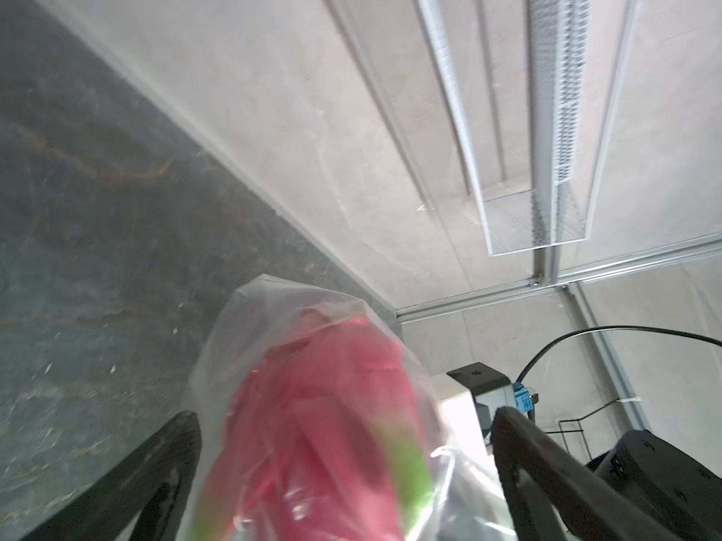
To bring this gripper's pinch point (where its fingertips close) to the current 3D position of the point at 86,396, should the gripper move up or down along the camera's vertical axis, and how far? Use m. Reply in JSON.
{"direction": "down", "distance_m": 0.038}

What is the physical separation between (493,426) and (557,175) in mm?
473

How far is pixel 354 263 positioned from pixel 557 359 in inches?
22.30

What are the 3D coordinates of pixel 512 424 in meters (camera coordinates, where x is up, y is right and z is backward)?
(-0.041, 0.043, -0.090)

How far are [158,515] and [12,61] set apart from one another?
33.0cm

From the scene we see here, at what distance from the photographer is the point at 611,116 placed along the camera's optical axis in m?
0.430

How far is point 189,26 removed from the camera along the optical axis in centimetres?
29.8

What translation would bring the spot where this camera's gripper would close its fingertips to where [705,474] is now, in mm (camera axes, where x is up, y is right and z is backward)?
(-44, 168, -59)

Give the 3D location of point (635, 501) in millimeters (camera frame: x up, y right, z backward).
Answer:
(-105, 133, -158)

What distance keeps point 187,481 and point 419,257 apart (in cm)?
67.0

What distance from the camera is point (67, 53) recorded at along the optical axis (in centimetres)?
25.0

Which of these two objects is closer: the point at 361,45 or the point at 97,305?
the point at 97,305

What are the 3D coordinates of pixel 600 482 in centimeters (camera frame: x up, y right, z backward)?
(-4.2, 5.1, -6.9)

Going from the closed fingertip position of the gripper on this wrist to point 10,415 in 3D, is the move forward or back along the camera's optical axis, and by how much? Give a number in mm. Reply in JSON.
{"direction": "forward", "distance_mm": 80}

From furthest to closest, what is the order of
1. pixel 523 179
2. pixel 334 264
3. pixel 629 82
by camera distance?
pixel 334 264 → pixel 523 179 → pixel 629 82

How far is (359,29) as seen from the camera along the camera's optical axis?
1.035 feet

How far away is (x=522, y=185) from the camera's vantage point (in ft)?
1.728

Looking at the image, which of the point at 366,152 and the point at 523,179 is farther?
the point at 523,179

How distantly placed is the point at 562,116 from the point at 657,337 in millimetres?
621

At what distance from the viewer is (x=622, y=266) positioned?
30.59 inches

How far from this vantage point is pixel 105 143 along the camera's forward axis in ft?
0.862

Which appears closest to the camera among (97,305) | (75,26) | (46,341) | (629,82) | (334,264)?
(46,341)

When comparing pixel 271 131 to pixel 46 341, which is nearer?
pixel 46 341

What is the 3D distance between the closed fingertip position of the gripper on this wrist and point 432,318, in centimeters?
93.1

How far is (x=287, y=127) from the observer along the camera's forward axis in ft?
1.327

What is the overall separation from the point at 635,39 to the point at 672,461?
414 mm

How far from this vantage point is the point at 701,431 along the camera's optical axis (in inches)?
25.50
